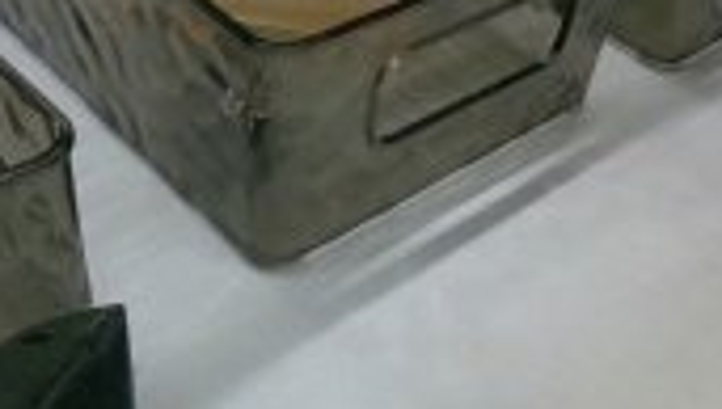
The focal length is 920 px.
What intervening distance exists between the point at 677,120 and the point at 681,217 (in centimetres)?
5.4

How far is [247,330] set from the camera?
24.9 cm

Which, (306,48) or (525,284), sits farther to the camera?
(525,284)

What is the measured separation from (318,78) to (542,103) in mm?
115

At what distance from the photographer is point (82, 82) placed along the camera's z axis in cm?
30.8

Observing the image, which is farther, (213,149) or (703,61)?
(703,61)

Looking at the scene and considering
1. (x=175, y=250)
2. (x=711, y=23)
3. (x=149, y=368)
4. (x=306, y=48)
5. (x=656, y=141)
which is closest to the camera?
(x=306, y=48)

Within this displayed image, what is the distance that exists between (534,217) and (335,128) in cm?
8.2

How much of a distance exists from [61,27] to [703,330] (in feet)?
0.719

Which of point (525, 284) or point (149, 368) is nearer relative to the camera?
point (149, 368)

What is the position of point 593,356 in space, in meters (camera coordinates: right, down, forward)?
(0.065, 0.043, 0.251)

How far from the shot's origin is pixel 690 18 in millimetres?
346

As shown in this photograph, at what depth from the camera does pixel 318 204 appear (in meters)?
0.259

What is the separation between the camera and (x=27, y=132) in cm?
20.4

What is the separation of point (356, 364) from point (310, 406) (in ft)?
0.061

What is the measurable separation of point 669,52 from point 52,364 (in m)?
0.319

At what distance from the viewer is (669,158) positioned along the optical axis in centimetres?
32.0

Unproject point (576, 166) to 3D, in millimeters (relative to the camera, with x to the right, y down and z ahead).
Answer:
(74, -13, 313)

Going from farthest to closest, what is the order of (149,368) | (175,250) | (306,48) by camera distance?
(175,250) → (149,368) → (306,48)

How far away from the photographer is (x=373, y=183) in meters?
0.271

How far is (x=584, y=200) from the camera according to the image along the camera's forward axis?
300 millimetres

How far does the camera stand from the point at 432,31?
245 mm

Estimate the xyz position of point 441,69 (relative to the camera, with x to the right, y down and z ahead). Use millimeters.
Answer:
(30, -49, 341)
